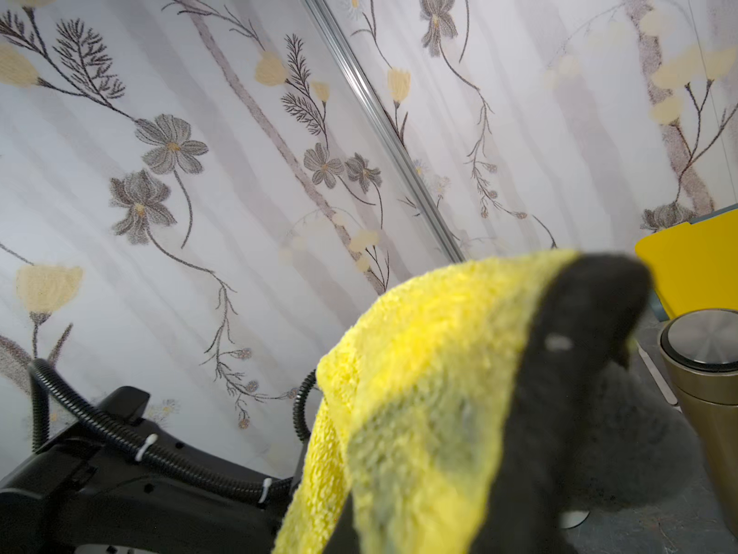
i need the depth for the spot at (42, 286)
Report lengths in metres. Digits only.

0.542

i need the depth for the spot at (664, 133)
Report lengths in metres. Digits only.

0.449

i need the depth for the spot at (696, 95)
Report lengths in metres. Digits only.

0.402

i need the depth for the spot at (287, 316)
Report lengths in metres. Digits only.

0.709

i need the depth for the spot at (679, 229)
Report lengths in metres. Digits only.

0.384

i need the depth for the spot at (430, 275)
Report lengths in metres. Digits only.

0.068

